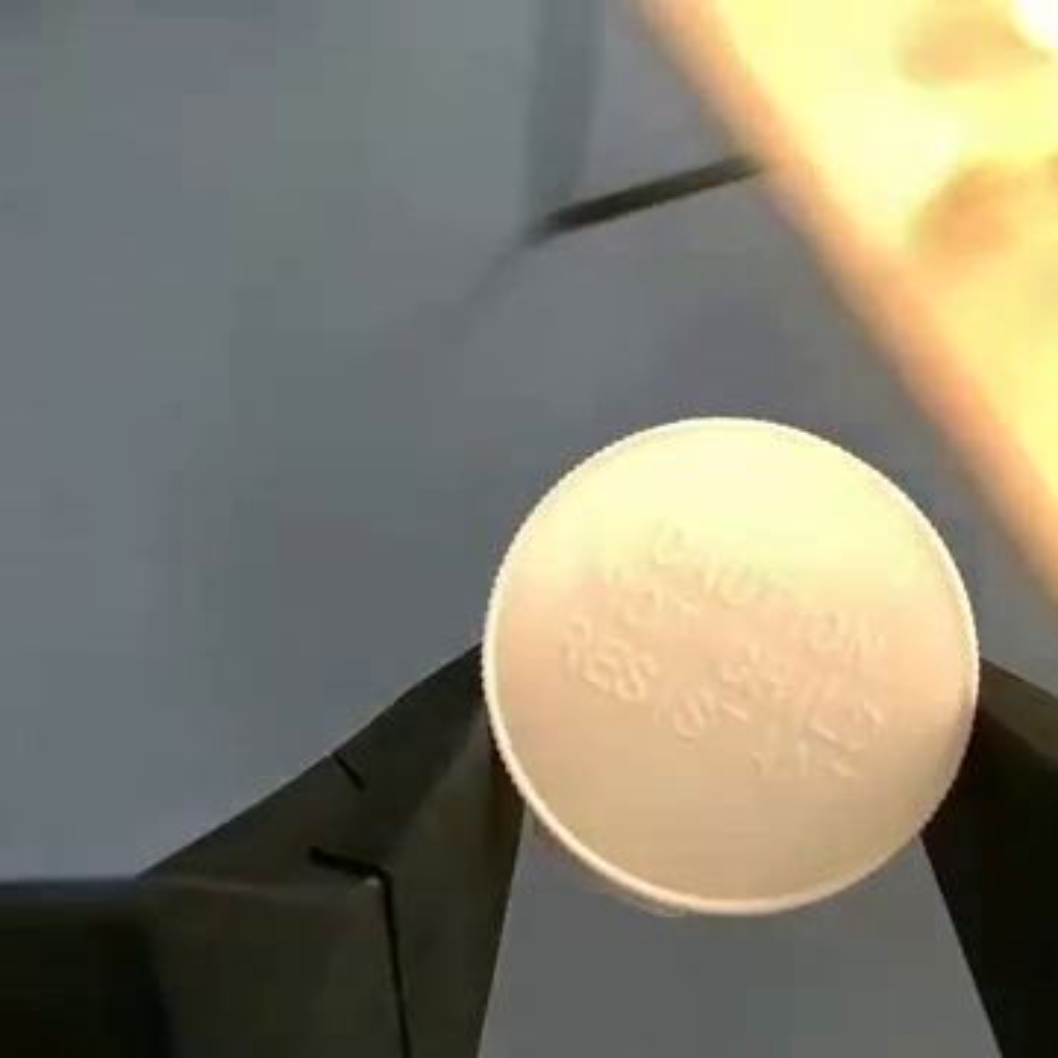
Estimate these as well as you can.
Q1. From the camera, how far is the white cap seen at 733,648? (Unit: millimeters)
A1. 85 mm.

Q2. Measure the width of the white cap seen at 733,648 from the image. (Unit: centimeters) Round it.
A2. 4 cm.

